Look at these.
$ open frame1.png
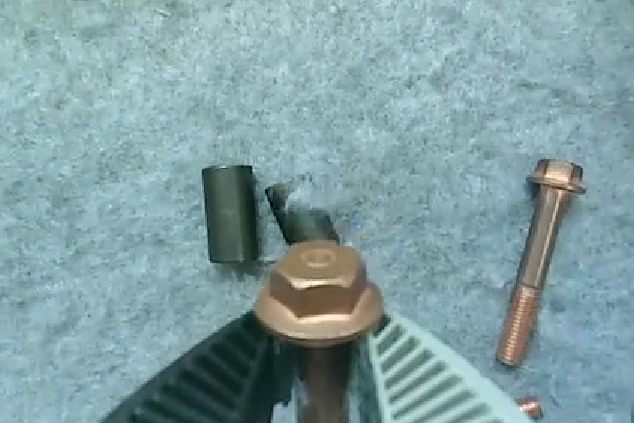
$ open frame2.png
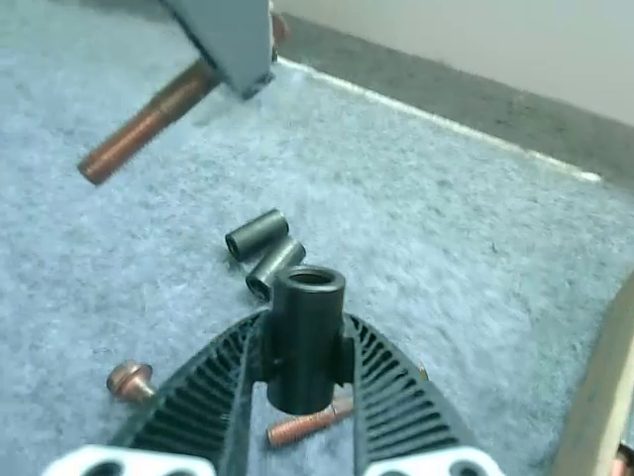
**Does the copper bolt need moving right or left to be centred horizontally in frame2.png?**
right

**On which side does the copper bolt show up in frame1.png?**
right

